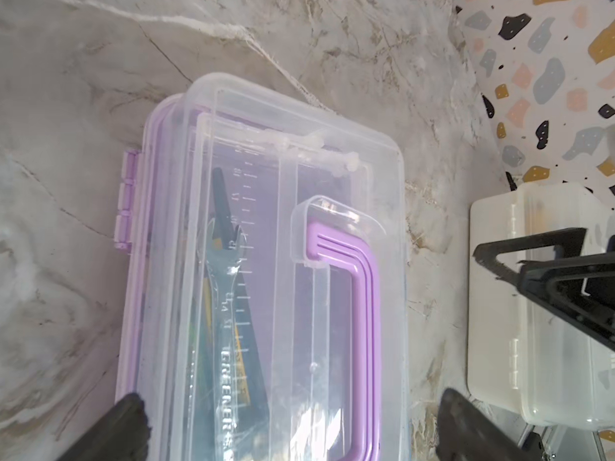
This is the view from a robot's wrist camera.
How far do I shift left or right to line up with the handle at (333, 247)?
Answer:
Right: 21 millimetres
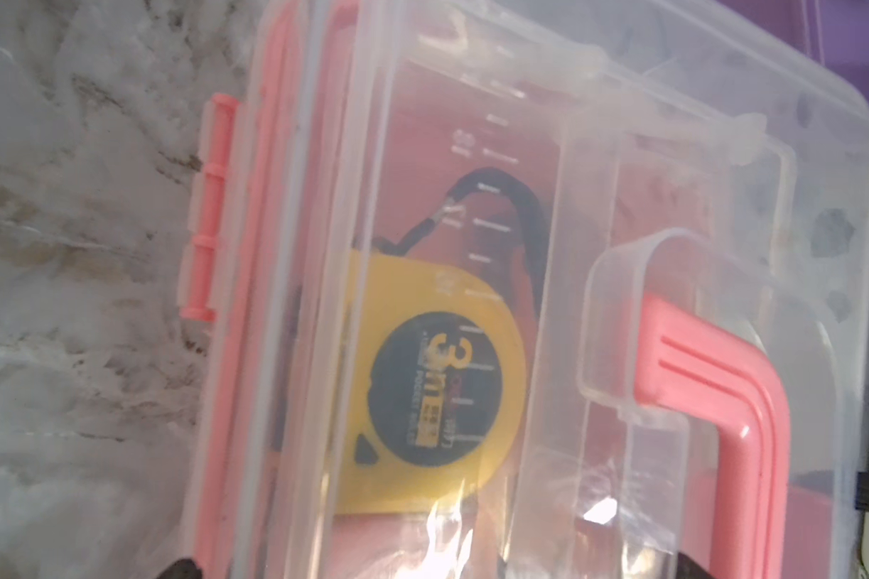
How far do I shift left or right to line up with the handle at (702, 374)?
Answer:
Right: 52 millimetres
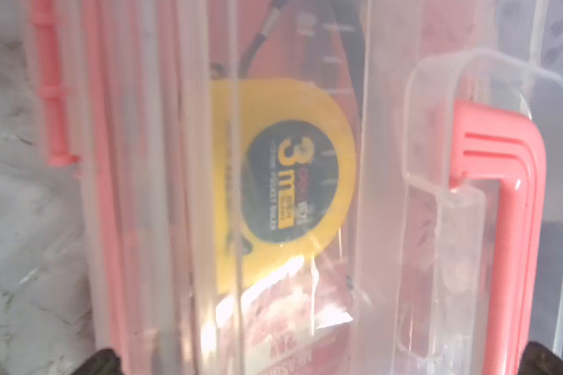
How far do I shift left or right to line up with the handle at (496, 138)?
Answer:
Right: 53 millimetres
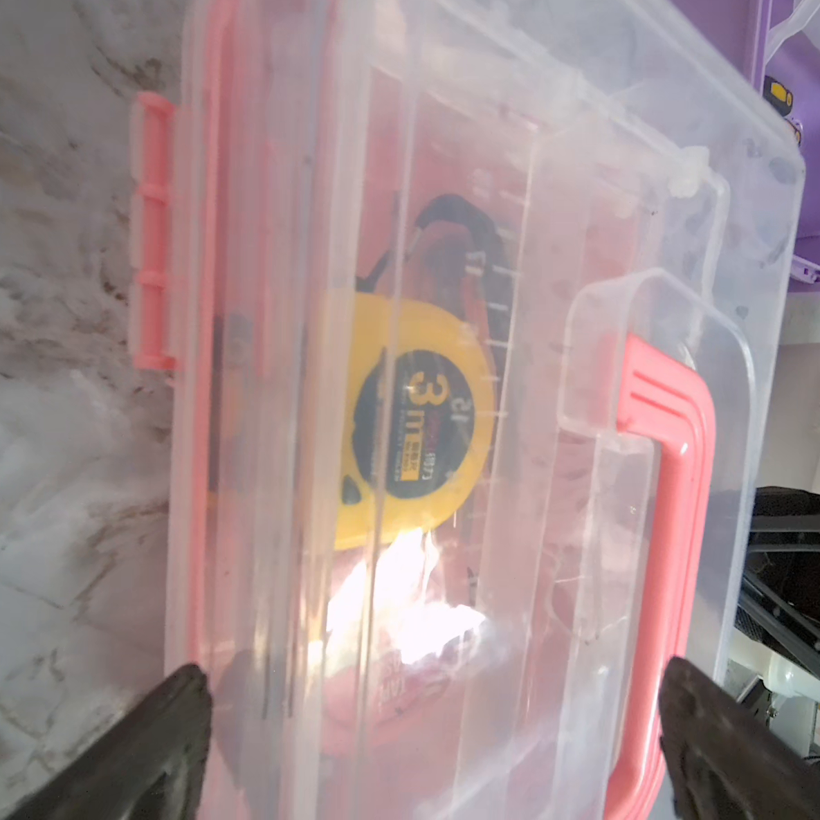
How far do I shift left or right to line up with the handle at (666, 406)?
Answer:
Right: 63 millimetres
